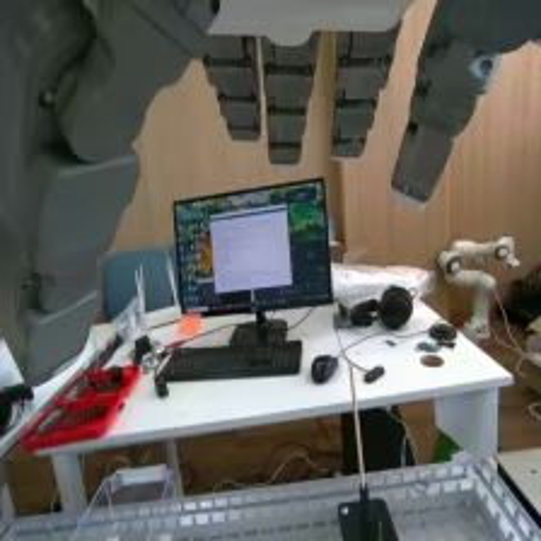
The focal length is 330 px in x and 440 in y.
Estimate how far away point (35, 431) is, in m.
0.84
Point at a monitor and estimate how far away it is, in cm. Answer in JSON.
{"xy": [259, 249], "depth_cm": 115.0}
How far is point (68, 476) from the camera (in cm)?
82.5
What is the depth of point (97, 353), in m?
1.29
